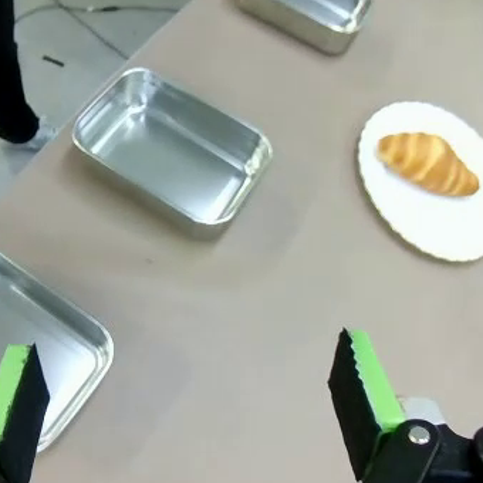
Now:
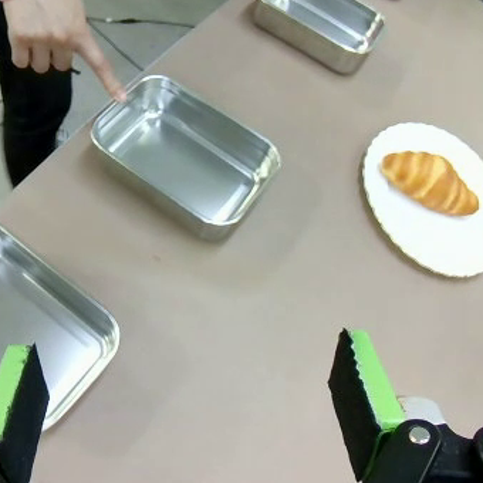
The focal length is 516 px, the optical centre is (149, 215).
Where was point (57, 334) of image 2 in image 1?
[50, 347]
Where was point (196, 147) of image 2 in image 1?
[183, 140]
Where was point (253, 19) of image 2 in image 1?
[236, 1]
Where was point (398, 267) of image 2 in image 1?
[399, 255]
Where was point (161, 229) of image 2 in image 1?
[151, 230]
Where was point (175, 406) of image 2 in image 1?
[176, 415]
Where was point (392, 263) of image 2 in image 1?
[393, 250]
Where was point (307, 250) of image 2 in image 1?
[304, 243]
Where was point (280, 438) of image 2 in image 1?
[286, 440]
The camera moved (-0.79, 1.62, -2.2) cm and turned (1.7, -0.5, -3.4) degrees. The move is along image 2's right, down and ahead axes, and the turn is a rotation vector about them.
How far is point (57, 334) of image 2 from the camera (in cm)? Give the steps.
Same point in image 1: (50, 347)
Lens distortion: too large to triangulate
Estimated depth ≈ 47.9 cm
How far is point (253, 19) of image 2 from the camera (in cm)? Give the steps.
Same point in image 1: (236, 1)
Lens distortion: too large to triangulate
Estimated depth ≈ 72.2 cm
